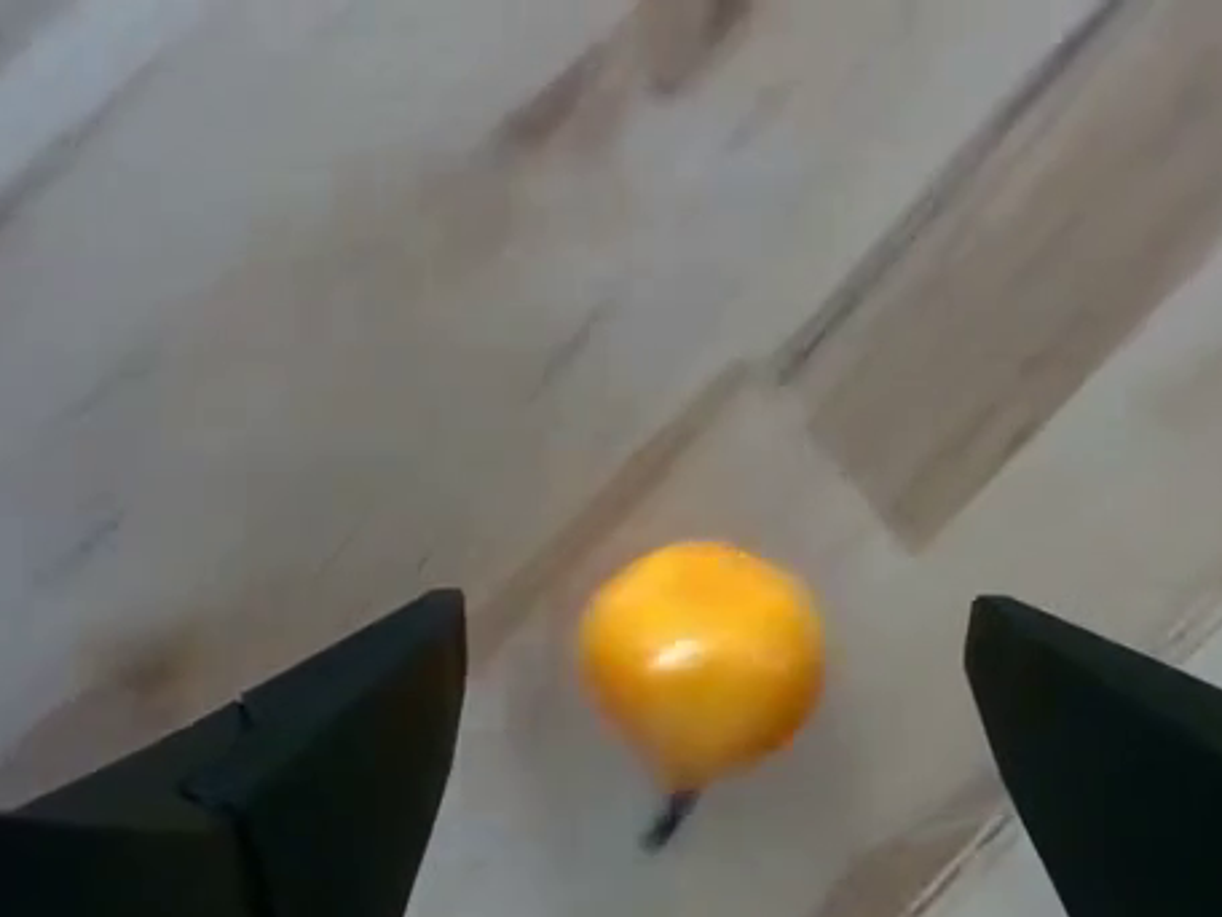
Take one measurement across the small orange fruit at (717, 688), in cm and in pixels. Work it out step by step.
True span ≈ 2.9 cm
Endpoints: (662, 548), (748, 765)
Span in the image = √((748 - 662)² + (765 - 548)²) = 233 px
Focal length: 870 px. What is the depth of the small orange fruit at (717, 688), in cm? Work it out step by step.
Distance = focal length · true span / span in the image = 870 · 2.9 / 233 = 10.8 cm
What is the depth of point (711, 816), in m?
0.14
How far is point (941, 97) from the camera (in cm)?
12.7
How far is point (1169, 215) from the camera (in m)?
0.14
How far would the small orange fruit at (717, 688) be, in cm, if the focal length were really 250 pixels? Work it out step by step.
Distance = focal length · true span / span in the image = 250 · 2.9 / 233 = 3.1 cm
